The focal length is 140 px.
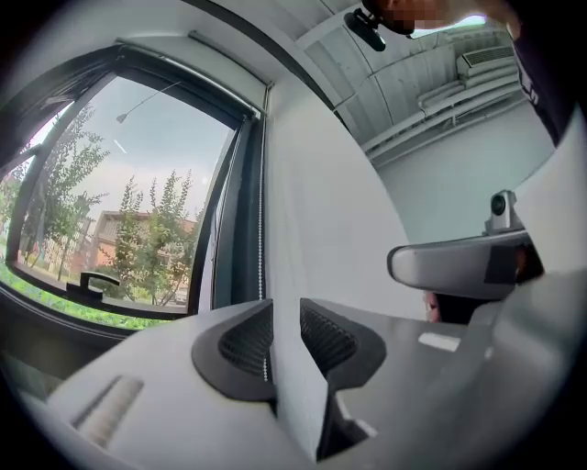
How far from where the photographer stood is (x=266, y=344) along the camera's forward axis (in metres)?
0.09

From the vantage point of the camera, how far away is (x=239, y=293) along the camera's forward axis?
226 mm

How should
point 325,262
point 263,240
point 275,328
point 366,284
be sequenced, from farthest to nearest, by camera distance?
point 263,240, point 275,328, point 325,262, point 366,284

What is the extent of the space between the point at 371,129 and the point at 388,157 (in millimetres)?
432

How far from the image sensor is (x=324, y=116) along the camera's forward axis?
25.1 cm

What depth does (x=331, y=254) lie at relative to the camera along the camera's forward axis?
17.3 centimetres

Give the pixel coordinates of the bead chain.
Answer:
(260, 238)

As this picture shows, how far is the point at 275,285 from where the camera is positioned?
23.0 cm

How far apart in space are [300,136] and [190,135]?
42.7cm

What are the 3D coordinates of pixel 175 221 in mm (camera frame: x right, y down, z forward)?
(-326, -30, 328)

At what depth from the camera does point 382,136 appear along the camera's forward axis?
1244 mm

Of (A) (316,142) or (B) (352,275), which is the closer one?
(B) (352,275)

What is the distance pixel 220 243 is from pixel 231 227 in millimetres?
45

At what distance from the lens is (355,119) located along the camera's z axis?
4.231ft

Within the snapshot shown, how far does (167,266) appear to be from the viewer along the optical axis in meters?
0.29

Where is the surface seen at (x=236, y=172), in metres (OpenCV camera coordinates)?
(-0.144, -0.161, 0.340)

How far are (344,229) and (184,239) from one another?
40.4 cm

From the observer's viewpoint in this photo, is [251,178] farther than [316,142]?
Yes
